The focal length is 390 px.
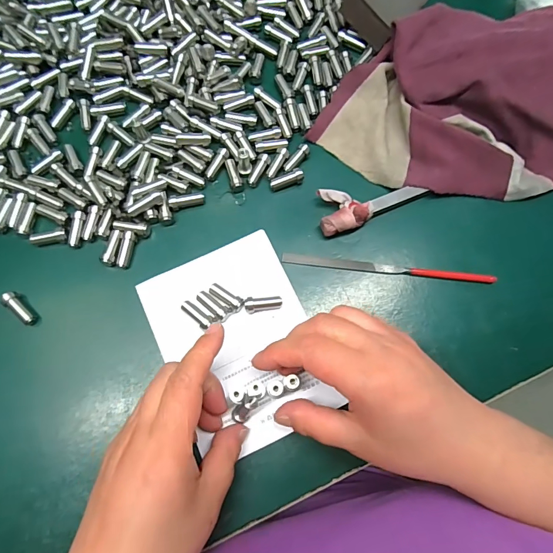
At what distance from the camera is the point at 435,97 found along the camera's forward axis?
30.5 cm

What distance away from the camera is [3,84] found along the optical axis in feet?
1.058

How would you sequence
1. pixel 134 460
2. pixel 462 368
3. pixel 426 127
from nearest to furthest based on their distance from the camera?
pixel 134 460 < pixel 462 368 < pixel 426 127

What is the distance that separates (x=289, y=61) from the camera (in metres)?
0.340

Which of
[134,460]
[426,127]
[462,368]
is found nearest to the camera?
[134,460]

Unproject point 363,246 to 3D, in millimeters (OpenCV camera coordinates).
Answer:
(67, -23, 300)

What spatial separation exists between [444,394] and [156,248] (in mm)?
222

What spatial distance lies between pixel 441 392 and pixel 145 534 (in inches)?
6.58

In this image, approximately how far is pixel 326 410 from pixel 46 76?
13.77 inches

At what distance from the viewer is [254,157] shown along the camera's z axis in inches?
12.26

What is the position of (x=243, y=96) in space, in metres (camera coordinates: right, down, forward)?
(-0.028, -0.151, 0.325)

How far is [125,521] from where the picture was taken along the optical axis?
0.600ft

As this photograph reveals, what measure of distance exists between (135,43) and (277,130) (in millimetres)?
146

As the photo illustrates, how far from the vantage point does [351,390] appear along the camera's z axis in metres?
0.205

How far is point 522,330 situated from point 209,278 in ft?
0.770

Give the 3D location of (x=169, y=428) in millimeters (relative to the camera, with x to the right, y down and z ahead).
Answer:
(-53, 76, 194)

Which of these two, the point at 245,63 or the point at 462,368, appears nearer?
the point at 462,368

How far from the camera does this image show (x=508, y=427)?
0.220m

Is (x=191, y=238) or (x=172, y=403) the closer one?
(x=172, y=403)

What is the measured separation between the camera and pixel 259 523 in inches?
9.83

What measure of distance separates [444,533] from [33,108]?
0.416m

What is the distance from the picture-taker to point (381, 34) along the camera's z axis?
328mm

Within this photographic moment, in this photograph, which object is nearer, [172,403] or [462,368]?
[172,403]
